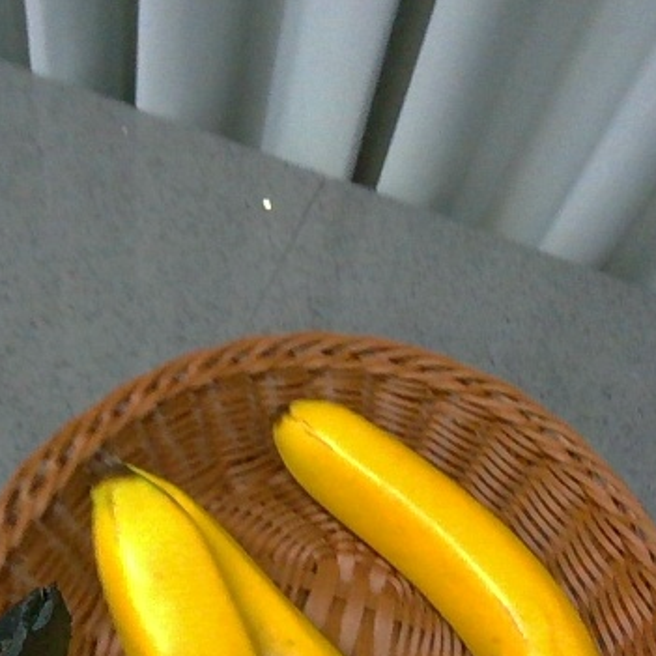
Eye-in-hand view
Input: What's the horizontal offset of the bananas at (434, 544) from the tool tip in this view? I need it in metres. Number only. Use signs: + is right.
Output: +0.050
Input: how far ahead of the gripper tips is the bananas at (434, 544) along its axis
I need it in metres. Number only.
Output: 0.154
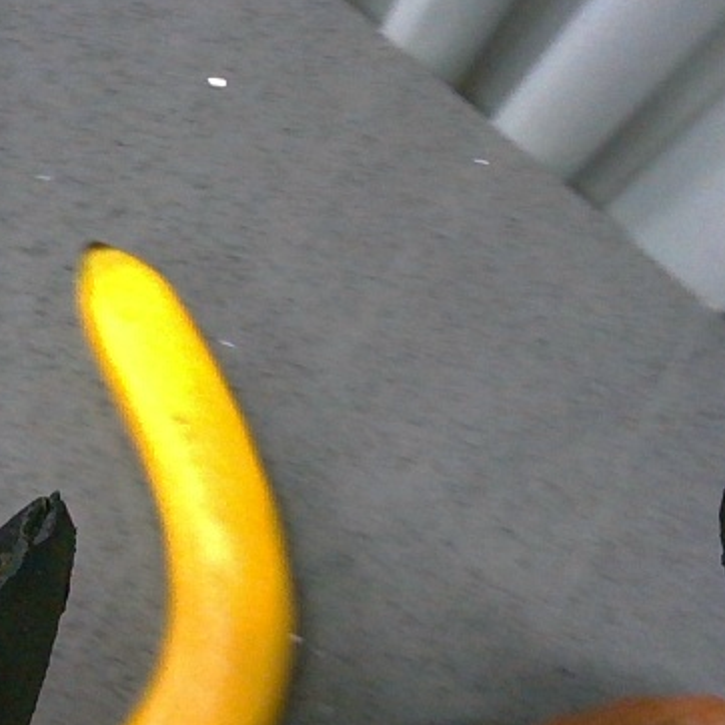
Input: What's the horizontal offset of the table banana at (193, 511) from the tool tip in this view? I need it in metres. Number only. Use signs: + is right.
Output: -0.041
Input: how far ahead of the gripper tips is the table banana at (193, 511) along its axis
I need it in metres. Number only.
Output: 0.099
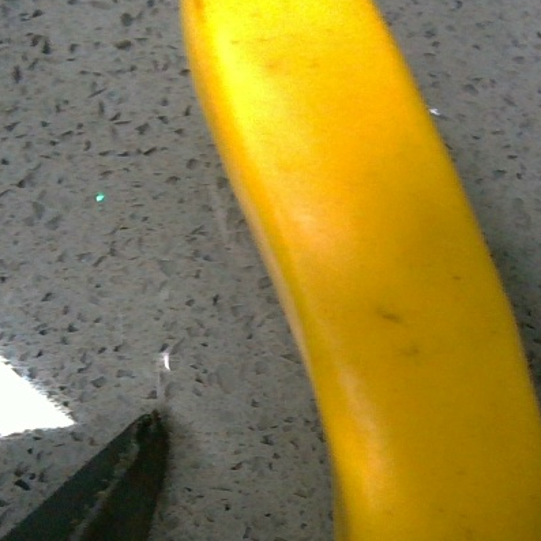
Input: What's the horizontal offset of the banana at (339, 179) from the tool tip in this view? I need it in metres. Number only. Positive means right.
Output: -0.002
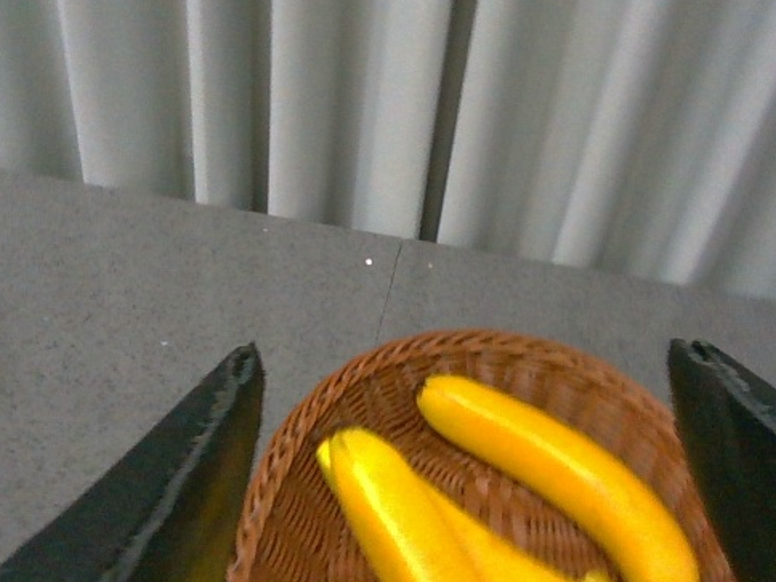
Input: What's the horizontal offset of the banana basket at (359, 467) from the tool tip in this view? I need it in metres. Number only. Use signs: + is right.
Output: -0.024
